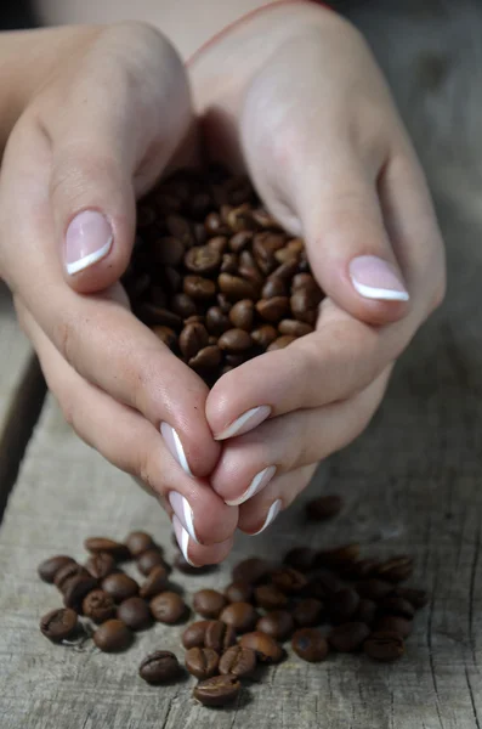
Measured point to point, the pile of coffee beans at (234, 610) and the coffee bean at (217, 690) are 3 cm apart.
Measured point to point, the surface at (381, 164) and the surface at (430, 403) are 9 cm apart.
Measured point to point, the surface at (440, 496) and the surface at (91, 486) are 10 cm apart.
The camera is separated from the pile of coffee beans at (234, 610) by 30 cm.
